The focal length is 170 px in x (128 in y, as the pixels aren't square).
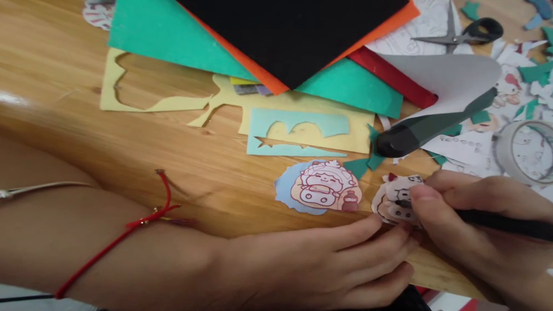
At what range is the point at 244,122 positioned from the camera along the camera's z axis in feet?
0.45

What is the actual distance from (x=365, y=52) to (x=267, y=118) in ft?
0.33

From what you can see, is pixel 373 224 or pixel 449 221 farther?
pixel 373 224

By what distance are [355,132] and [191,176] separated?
0.14m

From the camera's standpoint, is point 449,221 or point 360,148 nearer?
point 449,221

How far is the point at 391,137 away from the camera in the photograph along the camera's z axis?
121 mm

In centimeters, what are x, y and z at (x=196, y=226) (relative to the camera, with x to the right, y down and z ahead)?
(-5.4, 6.7, 13.0)

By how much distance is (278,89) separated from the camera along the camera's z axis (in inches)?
4.51

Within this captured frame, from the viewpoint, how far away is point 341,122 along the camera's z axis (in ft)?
0.46

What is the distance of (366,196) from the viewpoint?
0.442 feet

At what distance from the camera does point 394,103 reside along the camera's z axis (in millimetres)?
135

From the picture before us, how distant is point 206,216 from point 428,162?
0.19 metres

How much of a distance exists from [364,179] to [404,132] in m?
0.06

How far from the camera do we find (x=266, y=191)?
13.3 centimetres

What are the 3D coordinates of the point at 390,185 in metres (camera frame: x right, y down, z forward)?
(0.096, 0.033, 0.132)

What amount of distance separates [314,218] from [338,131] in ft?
0.31

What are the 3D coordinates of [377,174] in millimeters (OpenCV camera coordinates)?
(87, 22, 137)

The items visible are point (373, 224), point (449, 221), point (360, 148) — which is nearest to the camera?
point (449, 221)

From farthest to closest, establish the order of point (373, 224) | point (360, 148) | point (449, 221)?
point (360, 148) > point (373, 224) > point (449, 221)

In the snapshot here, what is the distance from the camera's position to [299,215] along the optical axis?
0.13 meters

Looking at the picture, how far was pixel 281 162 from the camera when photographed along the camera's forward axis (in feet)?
0.45

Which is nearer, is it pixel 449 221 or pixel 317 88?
pixel 449 221

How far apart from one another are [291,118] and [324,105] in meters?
0.03
